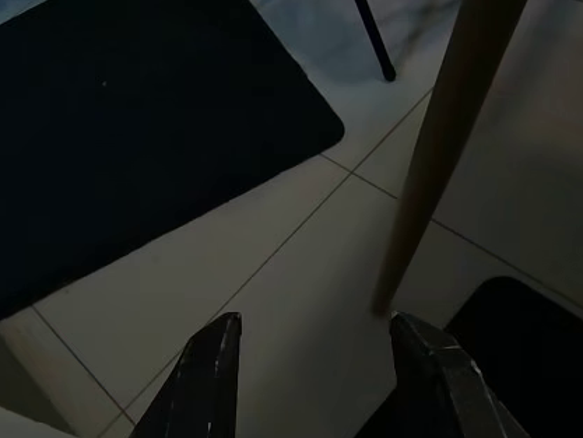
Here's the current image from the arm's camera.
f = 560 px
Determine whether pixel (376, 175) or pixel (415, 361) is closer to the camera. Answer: Pixel (415, 361).
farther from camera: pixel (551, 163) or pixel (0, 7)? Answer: Pixel (0, 7).
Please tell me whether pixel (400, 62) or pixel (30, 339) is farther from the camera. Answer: Pixel (400, 62).
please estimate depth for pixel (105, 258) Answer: Approx. 38.0 in.
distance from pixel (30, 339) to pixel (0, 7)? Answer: Approx. 35.8 in.
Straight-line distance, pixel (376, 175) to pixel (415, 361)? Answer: Approx. 34.7 in.
